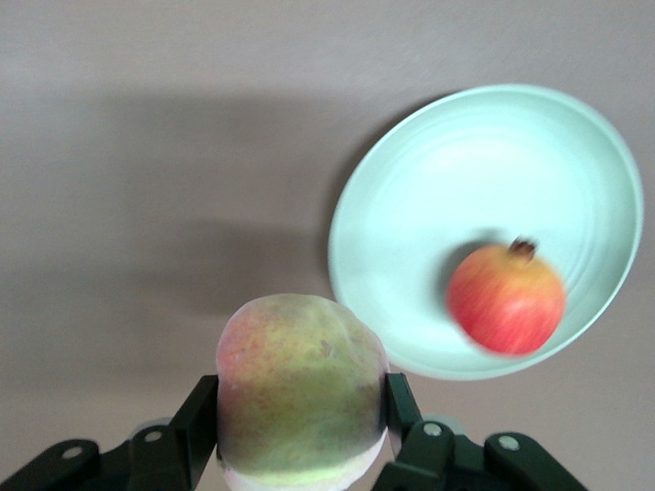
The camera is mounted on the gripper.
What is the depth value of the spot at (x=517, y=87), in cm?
26.3 cm
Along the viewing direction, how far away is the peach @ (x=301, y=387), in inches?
5.8 in
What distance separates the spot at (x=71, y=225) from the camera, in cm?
30.9 cm
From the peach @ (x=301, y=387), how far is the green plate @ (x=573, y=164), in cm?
26.5 cm
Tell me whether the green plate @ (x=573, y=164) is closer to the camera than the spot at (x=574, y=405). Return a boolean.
True
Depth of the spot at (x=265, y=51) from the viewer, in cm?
26.9 cm
